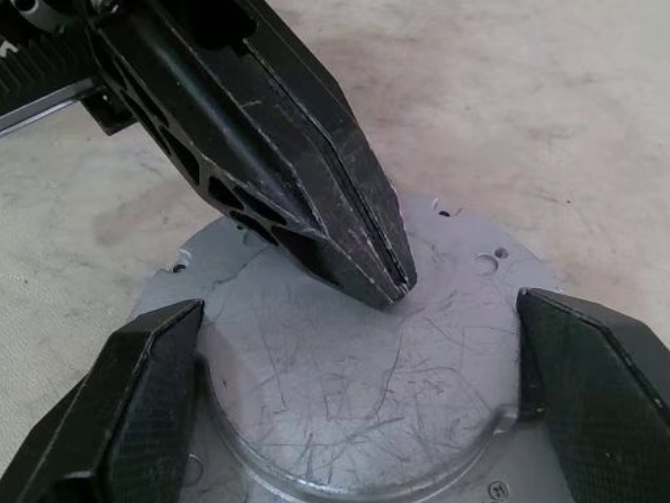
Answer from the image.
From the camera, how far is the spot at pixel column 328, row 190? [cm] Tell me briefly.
Along the camera's viewing axis, the spot at pixel column 328, row 190 is 9.4 cm out.

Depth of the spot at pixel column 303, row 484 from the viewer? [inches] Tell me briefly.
The range from the camera to the spot at pixel column 303, row 484 is 3.2 in.

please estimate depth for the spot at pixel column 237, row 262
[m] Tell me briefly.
The distance from the camera to the spot at pixel column 237, row 262 is 0.110 m.

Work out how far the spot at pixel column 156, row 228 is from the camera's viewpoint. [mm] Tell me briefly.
The depth of the spot at pixel column 156, row 228 is 159 mm.

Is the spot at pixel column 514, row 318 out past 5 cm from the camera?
yes

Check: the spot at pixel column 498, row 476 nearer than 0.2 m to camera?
yes

